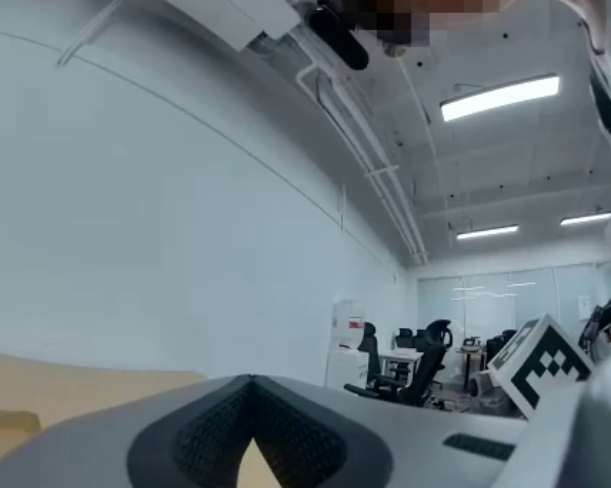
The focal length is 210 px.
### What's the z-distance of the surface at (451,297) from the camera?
It's 192.9 in away.

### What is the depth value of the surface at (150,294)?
It's roughly 30.2 in from the lens.

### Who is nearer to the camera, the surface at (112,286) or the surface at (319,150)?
The surface at (112,286) is in front.

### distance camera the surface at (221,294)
The depth is 43.0 in.

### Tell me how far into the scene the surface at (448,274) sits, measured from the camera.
That's 199.5 in.

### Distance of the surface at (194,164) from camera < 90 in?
yes

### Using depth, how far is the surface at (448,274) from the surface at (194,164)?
Around 230.7 in.

